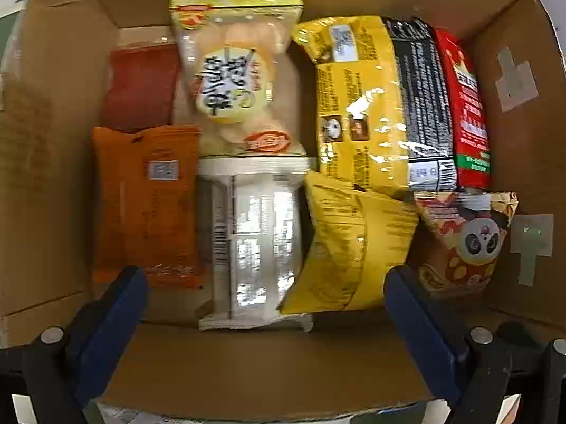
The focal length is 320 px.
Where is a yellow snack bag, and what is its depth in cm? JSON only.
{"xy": [363, 229], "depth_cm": 16.4}
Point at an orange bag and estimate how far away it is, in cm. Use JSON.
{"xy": [146, 220], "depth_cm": 19.1}
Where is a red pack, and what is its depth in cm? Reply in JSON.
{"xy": [462, 89], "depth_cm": 21.3}
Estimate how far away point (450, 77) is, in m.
0.21
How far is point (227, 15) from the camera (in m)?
0.19
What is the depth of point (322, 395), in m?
0.12
